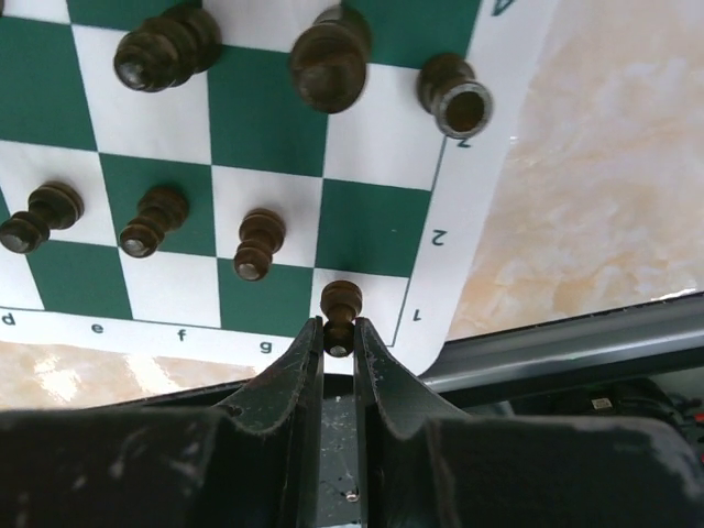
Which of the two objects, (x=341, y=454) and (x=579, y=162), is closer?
(x=579, y=162)

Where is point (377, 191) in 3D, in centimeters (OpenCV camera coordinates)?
(0.9, -2.6, 14.7)

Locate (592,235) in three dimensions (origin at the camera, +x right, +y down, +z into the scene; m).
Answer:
(0.088, -0.012, 0.157)

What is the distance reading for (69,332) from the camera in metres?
0.188

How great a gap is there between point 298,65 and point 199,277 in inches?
4.39

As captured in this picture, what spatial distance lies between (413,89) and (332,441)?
0.180m

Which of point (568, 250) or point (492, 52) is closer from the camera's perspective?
point (492, 52)

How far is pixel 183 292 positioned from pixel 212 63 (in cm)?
9.1

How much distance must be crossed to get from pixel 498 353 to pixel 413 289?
0.059 meters

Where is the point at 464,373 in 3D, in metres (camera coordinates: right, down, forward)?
(0.052, 0.049, 0.199)

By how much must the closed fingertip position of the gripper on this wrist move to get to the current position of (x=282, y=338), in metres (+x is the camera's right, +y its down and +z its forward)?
(-0.027, 0.010, 0.038)

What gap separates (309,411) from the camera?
0.238 feet

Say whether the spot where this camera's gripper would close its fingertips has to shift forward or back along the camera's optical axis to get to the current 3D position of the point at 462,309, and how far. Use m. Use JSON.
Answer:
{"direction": "forward", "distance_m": 0.029}

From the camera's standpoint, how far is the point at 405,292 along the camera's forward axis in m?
0.172

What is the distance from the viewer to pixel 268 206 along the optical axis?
151 mm

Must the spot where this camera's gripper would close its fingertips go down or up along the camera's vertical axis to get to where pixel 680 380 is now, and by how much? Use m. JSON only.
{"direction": "down", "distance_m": 0.029}

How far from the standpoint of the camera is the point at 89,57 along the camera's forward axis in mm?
124

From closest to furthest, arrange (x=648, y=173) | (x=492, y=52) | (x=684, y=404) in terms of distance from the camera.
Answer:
(x=492, y=52), (x=648, y=173), (x=684, y=404)

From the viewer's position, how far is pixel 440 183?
0.145 metres

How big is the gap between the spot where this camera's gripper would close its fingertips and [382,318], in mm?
35

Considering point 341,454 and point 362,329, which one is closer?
point 362,329

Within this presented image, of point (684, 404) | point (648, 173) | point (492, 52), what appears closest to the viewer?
point (492, 52)

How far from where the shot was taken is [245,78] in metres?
0.127

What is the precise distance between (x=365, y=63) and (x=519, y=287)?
0.390 ft

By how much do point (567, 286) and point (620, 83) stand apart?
0.249 ft

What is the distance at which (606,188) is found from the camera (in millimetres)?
146

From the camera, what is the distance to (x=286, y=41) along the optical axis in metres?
0.121
